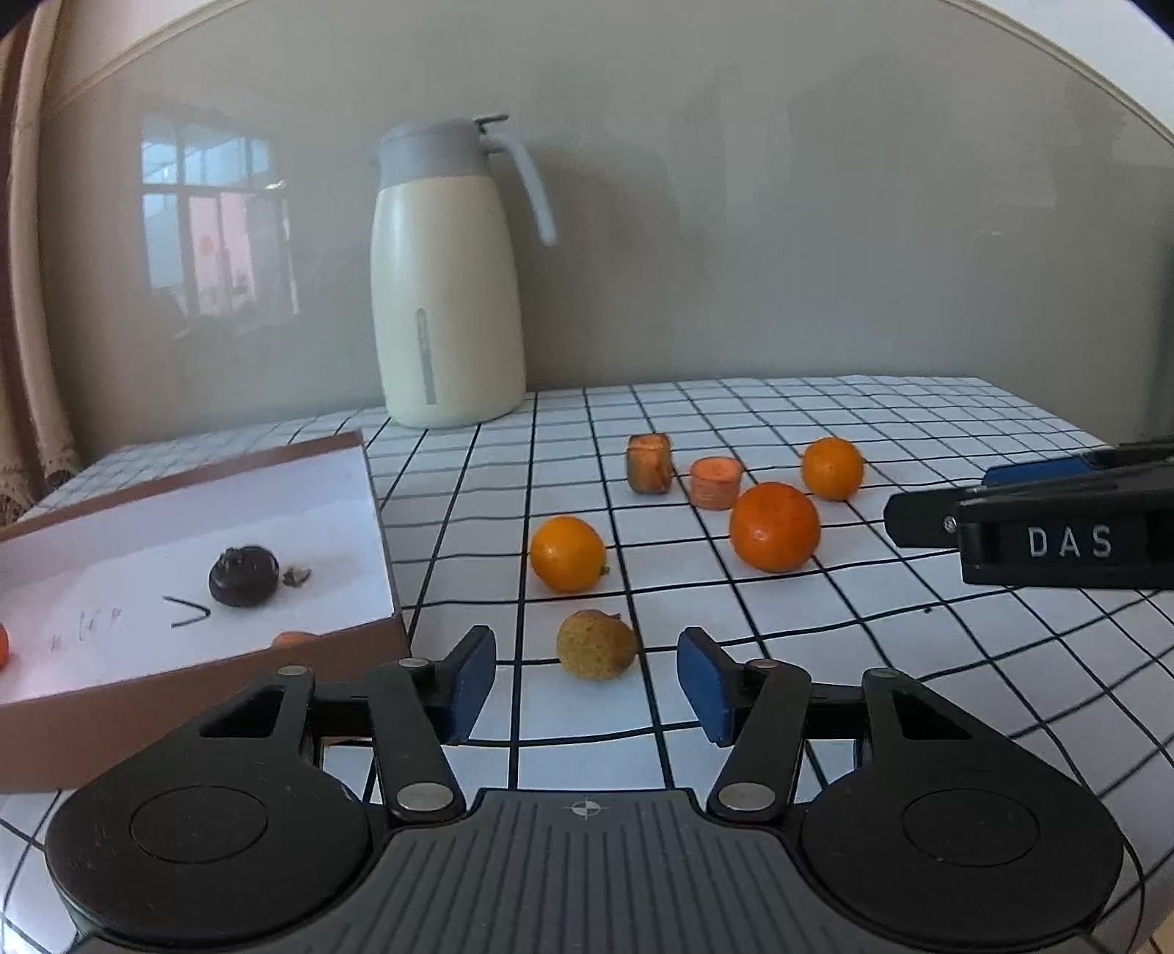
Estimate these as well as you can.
From the viewpoint of this photo, the small yellow-brown fruit located at (596, 643) is 0.18 m away.
The width of the small yellow-brown fruit located at (596, 643) is 0.03 m.
